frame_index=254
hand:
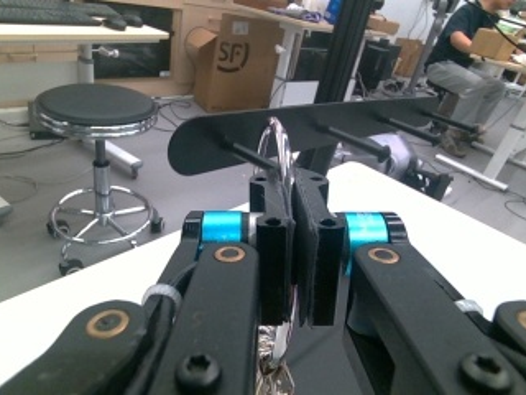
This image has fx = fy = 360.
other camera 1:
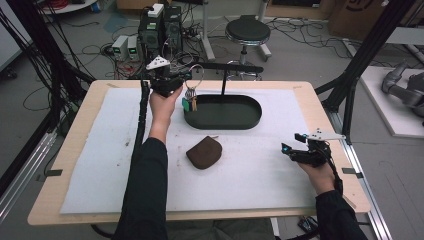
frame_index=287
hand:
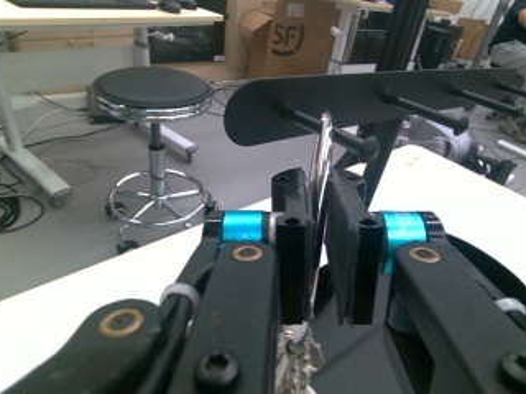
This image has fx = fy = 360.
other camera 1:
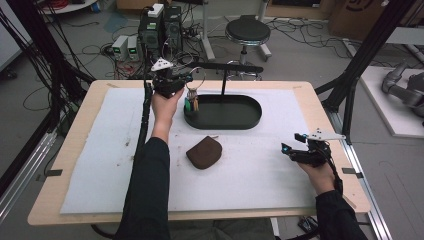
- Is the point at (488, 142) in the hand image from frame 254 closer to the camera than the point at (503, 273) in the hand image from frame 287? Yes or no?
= No
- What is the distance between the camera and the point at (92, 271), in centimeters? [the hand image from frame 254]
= 33.5
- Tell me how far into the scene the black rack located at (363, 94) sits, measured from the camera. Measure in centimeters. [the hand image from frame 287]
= 15.9
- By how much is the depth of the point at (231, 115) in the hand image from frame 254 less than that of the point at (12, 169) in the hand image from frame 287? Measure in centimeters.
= 129.8
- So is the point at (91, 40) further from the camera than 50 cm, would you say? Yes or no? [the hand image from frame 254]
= Yes
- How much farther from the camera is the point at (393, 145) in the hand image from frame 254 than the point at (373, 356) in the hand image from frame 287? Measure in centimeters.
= 169.8
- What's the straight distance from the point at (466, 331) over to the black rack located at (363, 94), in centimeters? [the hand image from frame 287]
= 12.7
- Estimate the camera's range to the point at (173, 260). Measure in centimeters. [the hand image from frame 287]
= 33.4
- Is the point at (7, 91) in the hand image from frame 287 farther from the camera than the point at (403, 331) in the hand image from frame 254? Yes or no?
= Yes
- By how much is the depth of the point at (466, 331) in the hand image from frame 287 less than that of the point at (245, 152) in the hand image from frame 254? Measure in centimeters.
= 8.7
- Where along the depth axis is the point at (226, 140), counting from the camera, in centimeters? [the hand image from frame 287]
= 192.9
